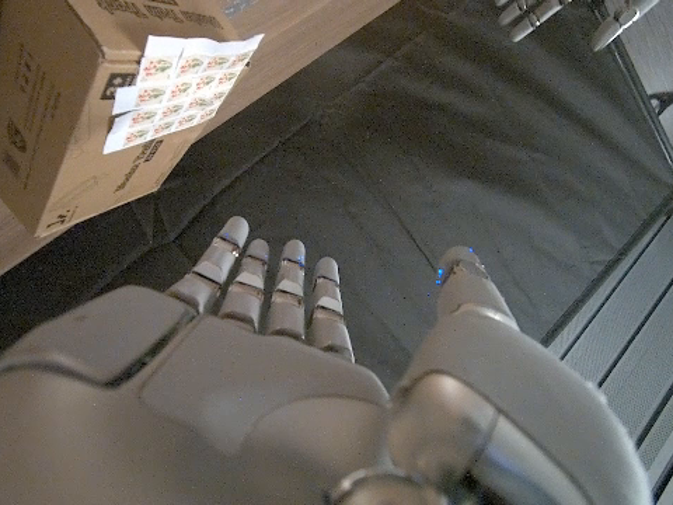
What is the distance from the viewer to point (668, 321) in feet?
4.993

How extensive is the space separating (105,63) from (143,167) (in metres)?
0.153

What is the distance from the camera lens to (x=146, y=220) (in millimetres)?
527

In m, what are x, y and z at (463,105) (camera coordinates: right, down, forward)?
(0.301, -0.324, 0.785)

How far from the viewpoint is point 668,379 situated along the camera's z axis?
4.372ft

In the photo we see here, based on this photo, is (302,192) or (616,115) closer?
(302,192)

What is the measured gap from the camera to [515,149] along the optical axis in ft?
2.713

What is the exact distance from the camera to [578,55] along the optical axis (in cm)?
93.0

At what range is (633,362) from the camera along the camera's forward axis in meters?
1.441

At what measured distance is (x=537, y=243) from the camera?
83.1cm

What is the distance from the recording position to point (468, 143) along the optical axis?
0.781 meters

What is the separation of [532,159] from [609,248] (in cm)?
33.3

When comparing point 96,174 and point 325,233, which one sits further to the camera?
point 325,233

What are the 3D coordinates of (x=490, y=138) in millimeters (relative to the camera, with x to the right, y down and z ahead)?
(372, -257, 803)

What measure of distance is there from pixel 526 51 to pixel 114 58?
1.008 metres

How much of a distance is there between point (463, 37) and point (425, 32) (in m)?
0.106

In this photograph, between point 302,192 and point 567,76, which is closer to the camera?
point 302,192

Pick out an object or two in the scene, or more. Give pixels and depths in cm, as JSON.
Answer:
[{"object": "stamp sheet", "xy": [182, 86], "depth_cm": 23.1}, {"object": "box", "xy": [58, 114], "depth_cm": 18.8}]
